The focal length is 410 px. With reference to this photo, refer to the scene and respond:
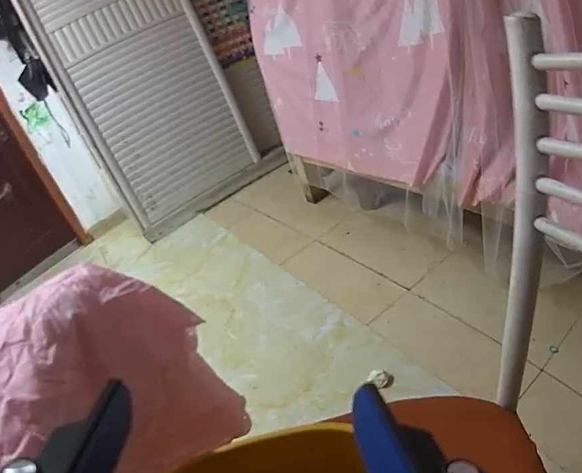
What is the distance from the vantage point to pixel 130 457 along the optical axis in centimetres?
25.1

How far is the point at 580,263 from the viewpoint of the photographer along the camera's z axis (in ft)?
2.680

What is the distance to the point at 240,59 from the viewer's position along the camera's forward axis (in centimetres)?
211.3

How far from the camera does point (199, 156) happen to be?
2.114m

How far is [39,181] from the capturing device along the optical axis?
2210 mm

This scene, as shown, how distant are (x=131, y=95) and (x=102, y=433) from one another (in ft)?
6.629

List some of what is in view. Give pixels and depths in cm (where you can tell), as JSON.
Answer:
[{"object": "pink tablecloth", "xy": [45, 357], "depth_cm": 23.8}, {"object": "small crumpled white scrap", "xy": [380, 377]}, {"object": "white louvred wardrobe", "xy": [140, 89], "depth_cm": 183.6}]

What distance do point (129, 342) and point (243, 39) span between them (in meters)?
2.133

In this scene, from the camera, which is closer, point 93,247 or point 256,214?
point 256,214

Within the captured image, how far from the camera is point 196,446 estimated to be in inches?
13.09

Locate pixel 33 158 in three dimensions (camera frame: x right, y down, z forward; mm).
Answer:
(-1516, -518, 2118)

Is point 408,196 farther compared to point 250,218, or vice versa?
point 250,218

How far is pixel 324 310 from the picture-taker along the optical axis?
4.219ft

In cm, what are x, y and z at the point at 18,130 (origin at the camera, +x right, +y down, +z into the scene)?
(-157.7, -68.9, 201.7)

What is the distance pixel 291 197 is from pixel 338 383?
112.4 cm

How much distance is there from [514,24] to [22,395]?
0.435 m

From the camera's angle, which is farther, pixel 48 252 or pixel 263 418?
pixel 48 252

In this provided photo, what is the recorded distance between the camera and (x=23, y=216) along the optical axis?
86.85 inches
